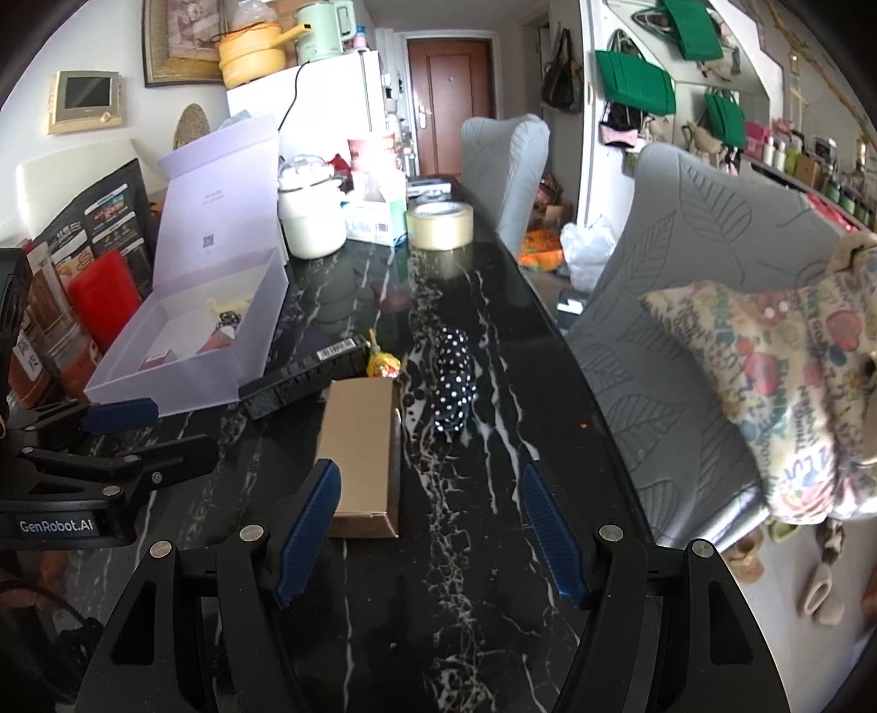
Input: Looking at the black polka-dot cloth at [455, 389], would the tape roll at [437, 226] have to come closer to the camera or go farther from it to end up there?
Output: closer
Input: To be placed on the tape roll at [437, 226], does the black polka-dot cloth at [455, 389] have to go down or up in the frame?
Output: up
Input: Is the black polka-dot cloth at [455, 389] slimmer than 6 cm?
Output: Yep
